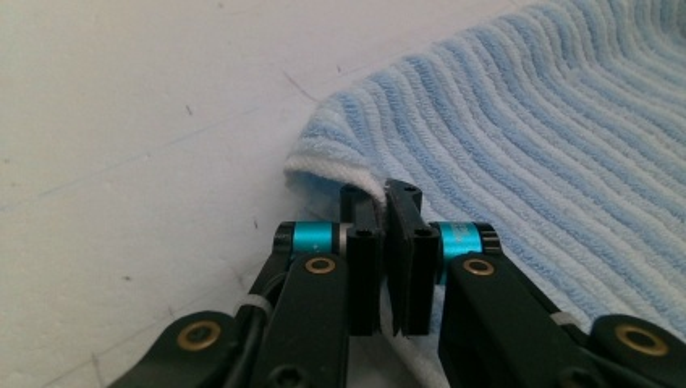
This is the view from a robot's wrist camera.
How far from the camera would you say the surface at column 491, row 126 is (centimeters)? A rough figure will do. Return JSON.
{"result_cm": 14}
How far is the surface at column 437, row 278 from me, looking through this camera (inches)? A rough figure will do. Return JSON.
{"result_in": 3}
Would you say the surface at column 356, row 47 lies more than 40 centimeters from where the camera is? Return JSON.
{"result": false}
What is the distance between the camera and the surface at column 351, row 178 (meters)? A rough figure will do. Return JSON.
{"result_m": 0.09}
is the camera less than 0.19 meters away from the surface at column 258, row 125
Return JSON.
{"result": true}
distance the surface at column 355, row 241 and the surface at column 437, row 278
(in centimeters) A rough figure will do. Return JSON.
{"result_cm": 2}
